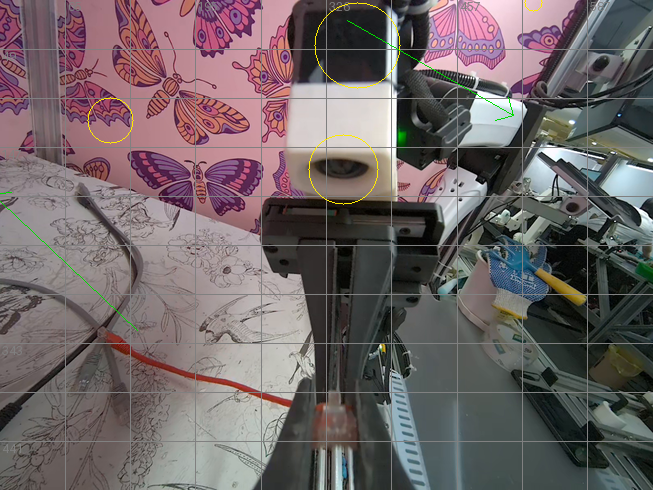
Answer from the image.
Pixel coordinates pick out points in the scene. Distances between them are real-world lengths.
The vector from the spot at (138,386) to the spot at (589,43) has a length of 89.2 centimetres.
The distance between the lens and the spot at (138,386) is 33.0 centimetres.
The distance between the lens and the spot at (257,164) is 67.3 centimetres.
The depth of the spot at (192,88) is 60.7 centimetres.
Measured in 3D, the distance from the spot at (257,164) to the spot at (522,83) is 60.7 centimetres.
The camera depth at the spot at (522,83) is 56.4 centimetres.
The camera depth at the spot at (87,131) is 65.9 centimetres.
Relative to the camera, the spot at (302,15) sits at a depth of 8.1 centimetres.
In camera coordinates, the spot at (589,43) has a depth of 49.9 centimetres.
